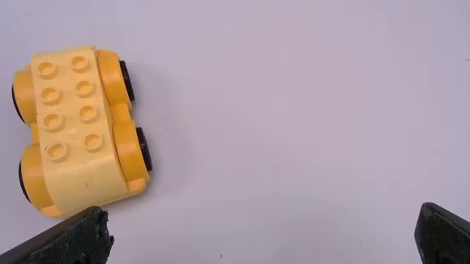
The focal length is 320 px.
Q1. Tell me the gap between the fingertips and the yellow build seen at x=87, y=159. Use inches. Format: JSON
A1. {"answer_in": 4.0}

